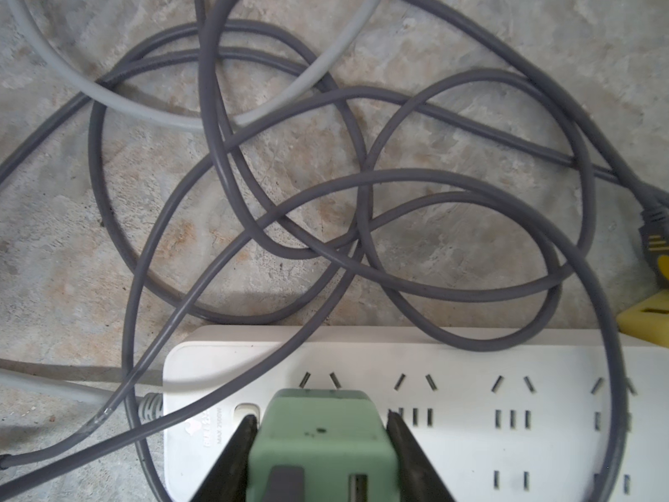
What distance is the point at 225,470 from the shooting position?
0.215 feet

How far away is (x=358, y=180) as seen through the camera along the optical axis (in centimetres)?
13.1

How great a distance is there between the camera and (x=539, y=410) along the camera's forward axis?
126 millimetres

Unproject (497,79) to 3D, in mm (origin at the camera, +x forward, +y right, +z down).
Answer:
(157, 84, -83)

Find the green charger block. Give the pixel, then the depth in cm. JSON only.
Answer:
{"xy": [319, 452], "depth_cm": 7.0}

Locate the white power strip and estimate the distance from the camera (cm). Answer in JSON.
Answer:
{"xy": [514, 378], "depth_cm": 12.7}

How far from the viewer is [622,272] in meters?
0.160

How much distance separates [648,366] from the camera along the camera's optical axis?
0.130 m

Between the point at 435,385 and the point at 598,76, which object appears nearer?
the point at 435,385

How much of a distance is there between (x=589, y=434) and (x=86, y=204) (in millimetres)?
271

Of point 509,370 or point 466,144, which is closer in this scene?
point 509,370

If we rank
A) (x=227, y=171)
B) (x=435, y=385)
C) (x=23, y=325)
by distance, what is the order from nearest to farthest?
(x=227, y=171), (x=435, y=385), (x=23, y=325)

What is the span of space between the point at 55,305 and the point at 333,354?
0.160 m

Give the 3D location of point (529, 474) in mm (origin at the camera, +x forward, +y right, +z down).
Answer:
(125, 86, 92)

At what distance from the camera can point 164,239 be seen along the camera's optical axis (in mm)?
151

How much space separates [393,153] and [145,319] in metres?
0.162

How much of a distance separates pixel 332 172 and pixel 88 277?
14.7 centimetres

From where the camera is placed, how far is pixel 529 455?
12.5 cm

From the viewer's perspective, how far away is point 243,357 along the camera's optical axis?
124 millimetres
